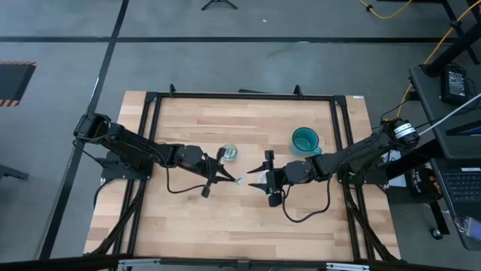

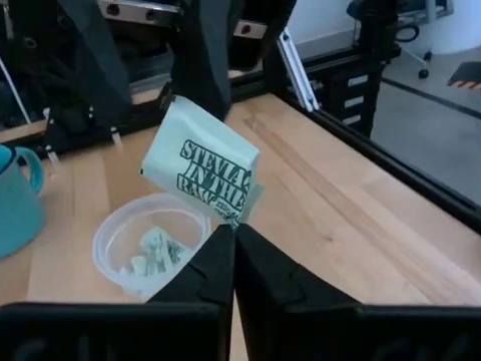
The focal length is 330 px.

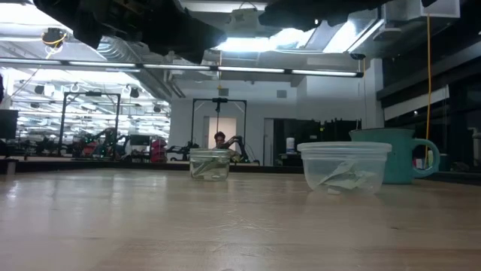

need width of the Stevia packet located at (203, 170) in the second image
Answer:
0.043 m
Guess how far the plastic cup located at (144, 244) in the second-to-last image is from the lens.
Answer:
0.327 m
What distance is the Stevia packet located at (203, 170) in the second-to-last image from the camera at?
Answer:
0.114 m
